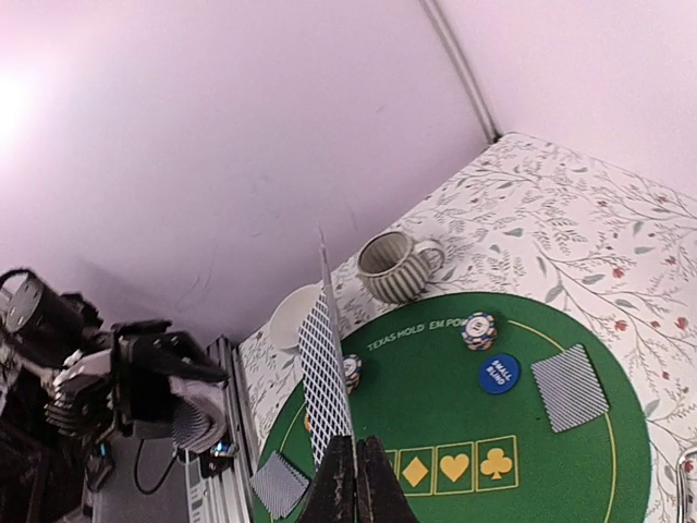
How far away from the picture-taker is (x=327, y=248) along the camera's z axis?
747mm

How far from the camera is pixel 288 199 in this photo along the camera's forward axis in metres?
0.67

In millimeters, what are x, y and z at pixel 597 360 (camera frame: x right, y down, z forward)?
(260, 106, 323)

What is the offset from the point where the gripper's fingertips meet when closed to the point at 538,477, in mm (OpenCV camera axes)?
(179, 156, 188)

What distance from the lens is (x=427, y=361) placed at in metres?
0.45

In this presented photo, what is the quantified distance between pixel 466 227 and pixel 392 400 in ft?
0.97

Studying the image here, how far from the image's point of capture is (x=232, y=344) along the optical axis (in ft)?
2.55

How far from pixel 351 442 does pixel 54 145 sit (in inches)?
27.10

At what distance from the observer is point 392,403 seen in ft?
1.42

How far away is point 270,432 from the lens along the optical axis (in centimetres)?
50.5

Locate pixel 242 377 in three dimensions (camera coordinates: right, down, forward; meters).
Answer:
(-0.196, 0.214, 0.633)

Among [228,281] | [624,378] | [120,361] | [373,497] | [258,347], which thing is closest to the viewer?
[373,497]

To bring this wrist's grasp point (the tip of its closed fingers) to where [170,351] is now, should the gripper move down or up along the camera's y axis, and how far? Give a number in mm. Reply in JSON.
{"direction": "down", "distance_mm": 23}

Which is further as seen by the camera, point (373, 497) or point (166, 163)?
point (166, 163)

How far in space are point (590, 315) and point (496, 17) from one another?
0.47 m

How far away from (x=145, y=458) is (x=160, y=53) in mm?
763

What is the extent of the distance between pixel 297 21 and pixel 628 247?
0.60 meters

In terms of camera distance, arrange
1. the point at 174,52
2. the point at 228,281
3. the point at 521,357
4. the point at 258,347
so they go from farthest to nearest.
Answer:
the point at 228,281
the point at 258,347
the point at 174,52
the point at 521,357

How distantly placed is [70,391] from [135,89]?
509 millimetres

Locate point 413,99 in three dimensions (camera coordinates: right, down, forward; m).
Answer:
(0.120, -0.305, 0.659)

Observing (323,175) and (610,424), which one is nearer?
(610,424)

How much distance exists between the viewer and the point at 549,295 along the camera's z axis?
41.2cm

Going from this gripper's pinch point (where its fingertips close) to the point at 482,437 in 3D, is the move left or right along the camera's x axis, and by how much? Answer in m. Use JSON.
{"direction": "right", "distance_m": 0.138}

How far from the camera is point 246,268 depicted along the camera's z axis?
0.71 meters

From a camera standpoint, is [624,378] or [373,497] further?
[624,378]

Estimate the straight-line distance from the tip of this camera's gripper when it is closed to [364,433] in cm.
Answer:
37.0

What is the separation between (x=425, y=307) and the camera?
51.1cm
